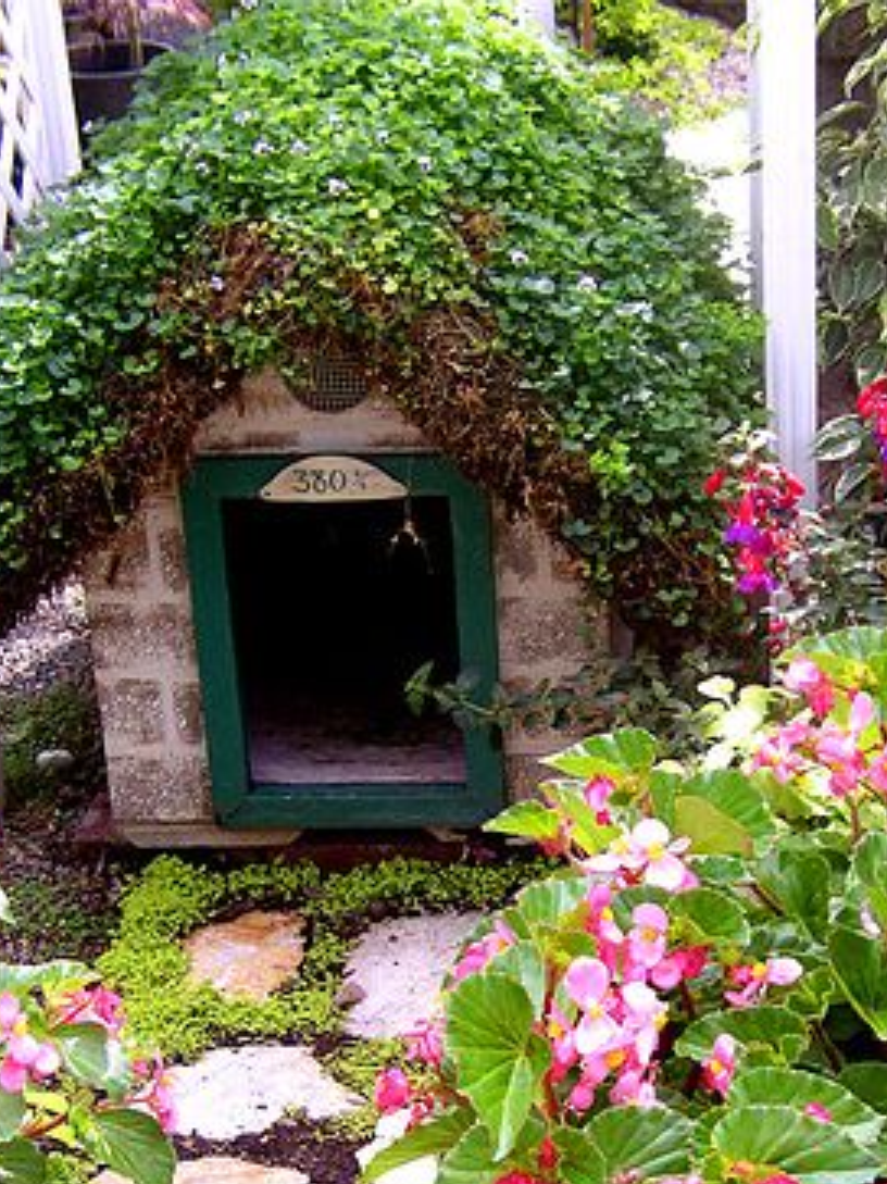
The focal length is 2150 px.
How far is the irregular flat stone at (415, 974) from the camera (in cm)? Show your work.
Edge pixels: (346, 1029), (479, 915)
Physical span ≈ 30.6 cm
Span in pixels = √((479 - 346)² + (1029 - 915)²) = 175 px
Depth = focal length · physical span / span in pixels = 2150 · 30.6 / 175 = 375.9 cm
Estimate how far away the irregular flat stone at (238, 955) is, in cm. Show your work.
Edge pixels: (185, 952), (304, 952)
Physical span ≈ 21.2 cm
Span in pixels = 304 - 185 = 119 px
Depth = focal length · physical span / span in pixels = 2150 · 21.2 / 119 = 383.0 cm
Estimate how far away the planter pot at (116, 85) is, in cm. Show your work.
Edge pixels: (69, 54), (163, 54)
Physical span ≈ 30.0 cm
Span in pixels = 163 - 69 = 94 px
Depth = focal length · physical span / span in pixels = 2150 · 30.0 / 94 = 686.2 cm
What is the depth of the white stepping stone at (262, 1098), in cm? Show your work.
Edge pixels: (174, 1130), (348, 1090)
Physical span ≈ 28.3 cm
Span in pixels = √((348 - 174)² + (1130 - 1090)²) = 179 px
Depth = focal length · physical span / span in pixels = 2150 · 28.3 / 179 = 339.9 cm
